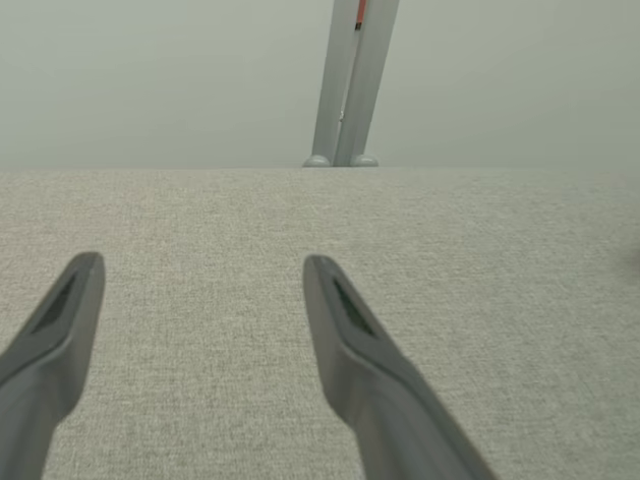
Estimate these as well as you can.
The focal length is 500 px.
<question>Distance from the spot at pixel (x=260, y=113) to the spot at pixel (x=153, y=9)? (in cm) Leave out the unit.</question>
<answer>19.1</answer>
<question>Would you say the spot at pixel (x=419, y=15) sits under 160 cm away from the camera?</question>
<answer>yep</answer>
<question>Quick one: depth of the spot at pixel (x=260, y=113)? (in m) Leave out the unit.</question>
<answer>0.670</answer>
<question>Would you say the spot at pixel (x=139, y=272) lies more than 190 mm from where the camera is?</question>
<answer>yep</answer>
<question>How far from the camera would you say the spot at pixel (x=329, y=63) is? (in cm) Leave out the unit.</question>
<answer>66.0</answer>
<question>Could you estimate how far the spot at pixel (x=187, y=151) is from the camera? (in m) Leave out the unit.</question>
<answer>0.670</answer>
